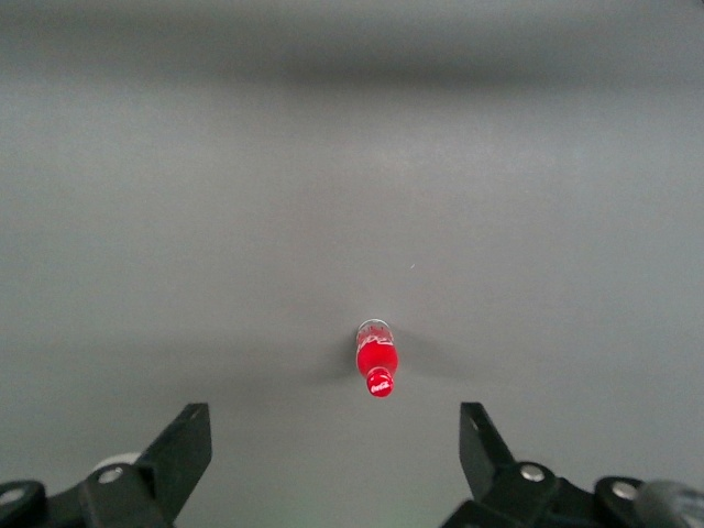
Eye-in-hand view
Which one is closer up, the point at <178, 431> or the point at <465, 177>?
From the camera's viewpoint, the closer of the point at <178, 431> and the point at <465, 177> is the point at <178, 431>.
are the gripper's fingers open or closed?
open
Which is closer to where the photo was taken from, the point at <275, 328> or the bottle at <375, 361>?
For the point at <275, 328> versus the bottle at <375, 361>, closer to the camera is the bottle at <375, 361>.
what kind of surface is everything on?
a plain grey surface
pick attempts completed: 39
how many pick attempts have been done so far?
39 pick attempts
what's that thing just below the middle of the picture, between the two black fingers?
a small red bottle
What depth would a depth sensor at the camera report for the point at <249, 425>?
Along the camera's viewing axis, the point at <249, 425> is 661 mm out.
